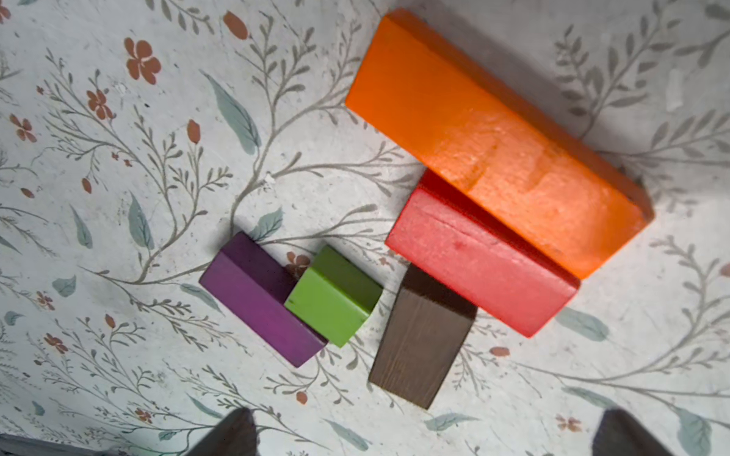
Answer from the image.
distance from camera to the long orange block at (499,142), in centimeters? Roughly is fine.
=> approx. 11 centimetres
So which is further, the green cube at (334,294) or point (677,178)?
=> the green cube at (334,294)
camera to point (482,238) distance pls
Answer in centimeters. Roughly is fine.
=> approx. 13 centimetres
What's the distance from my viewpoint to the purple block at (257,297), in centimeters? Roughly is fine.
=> approx. 19 centimetres
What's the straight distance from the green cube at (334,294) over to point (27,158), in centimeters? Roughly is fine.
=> approx. 17 centimetres
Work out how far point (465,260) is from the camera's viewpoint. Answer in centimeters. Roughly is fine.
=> approx. 13 centimetres
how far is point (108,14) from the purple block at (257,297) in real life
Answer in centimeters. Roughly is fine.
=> approx. 11 centimetres
